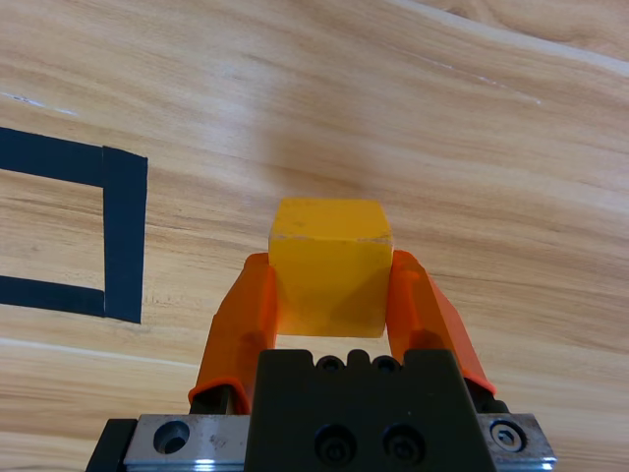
Reading the image from right to left, which do you come to first, the black tape at pixel 116,171 or the yellow cube at pixel 330,246?
Answer: The yellow cube.
From the camera's view, which side of the yellow cube at pixel 330,246 faces away from the black tape at pixel 116,171, right or left, so a sideways reach there won't hit the black tape at pixel 116,171?
Answer: Right.
